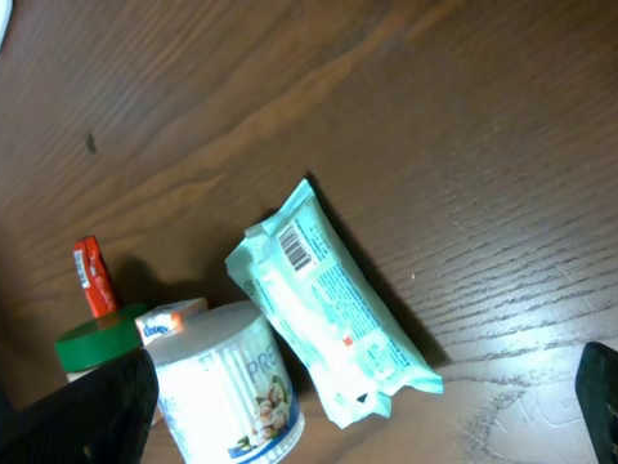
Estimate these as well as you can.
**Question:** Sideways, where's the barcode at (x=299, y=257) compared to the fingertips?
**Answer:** 3.4 cm to the left

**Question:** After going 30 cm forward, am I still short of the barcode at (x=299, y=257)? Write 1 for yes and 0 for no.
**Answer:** 0

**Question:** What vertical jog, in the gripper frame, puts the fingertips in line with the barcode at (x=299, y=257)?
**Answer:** 3.8 cm down

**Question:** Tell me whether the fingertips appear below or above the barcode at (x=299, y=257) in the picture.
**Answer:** below

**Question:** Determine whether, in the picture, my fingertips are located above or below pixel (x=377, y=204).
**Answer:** below

